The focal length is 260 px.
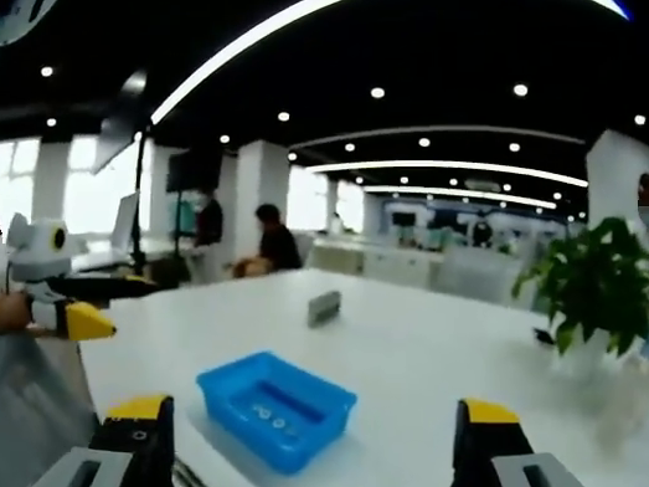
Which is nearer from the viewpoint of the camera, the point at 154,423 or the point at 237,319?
the point at 154,423

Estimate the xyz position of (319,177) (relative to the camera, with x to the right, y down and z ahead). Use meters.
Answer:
(-0.099, -1.444, 5.608)

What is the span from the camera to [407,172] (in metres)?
5.214

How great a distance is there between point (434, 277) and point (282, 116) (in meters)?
2.927

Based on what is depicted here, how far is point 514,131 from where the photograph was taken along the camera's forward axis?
2562mm

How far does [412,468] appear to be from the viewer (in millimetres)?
196

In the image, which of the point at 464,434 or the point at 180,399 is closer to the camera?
the point at 464,434

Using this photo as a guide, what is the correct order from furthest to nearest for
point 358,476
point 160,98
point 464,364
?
point 160,98, point 464,364, point 358,476

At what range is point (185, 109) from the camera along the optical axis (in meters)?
3.105

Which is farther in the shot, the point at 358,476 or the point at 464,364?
the point at 464,364

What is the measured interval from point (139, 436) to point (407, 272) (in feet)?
8.777

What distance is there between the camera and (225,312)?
2.135 ft

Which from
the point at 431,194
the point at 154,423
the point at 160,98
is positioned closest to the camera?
the point at 154,423

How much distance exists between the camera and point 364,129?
354.2cm

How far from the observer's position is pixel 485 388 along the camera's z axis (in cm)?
34.6

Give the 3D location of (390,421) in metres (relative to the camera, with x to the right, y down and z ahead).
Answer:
(0.091, 0.232, 0.283)

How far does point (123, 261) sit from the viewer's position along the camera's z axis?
71.5 cm

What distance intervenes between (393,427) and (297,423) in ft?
0.414

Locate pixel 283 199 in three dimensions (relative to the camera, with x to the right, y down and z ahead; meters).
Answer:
(-0.673, -0.739, 4.318)

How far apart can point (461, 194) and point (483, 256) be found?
4009 millimetres

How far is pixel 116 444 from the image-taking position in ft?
0.148

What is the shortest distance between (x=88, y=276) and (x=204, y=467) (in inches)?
9.76

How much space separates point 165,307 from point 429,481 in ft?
2.374
